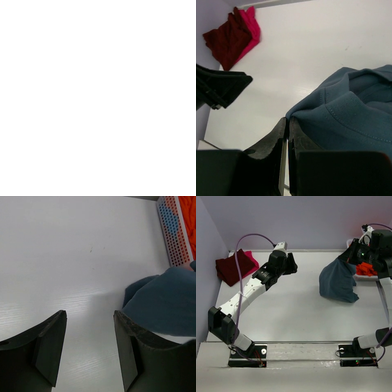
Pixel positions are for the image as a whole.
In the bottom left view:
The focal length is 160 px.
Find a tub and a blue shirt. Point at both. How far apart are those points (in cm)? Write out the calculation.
Tub: pixel (172, 236), depth ≈ 52.0 cm
Blue shirt: pixel (181, 306), depth ≈ 28.6 cm
Offset across the image ≈ 23.3 cm
Depth offset = 52.0 − 28.6 = 23.4 cm
Total distance = √(offset across the image² + depth offset²) = √(23.3² + 23.4²) = 33.0 cm
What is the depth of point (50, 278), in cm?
39.1
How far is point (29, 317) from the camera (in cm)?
35.8
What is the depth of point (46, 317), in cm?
37.3
